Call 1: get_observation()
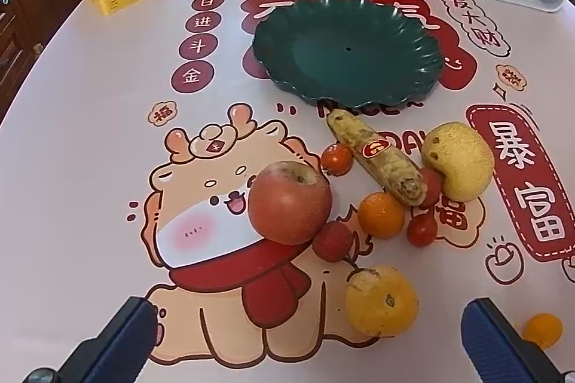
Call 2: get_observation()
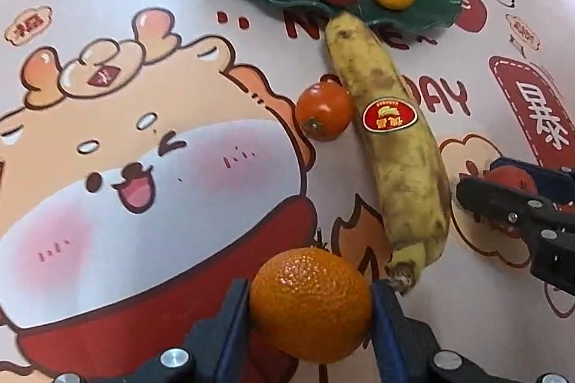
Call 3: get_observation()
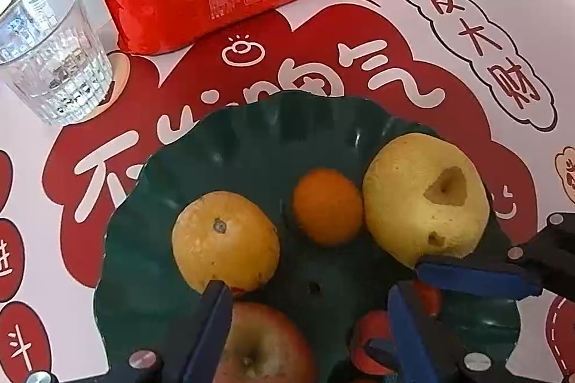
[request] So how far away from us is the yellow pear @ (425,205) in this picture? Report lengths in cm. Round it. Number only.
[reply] 17
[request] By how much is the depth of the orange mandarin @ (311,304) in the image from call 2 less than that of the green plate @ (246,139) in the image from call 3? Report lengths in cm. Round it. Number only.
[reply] 12
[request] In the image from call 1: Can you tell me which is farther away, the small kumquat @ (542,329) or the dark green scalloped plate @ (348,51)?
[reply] dark green scalloped plate
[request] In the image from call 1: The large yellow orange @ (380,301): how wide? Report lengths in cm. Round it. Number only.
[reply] 5
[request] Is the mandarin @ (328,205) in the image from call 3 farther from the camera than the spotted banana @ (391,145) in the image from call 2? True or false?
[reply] True
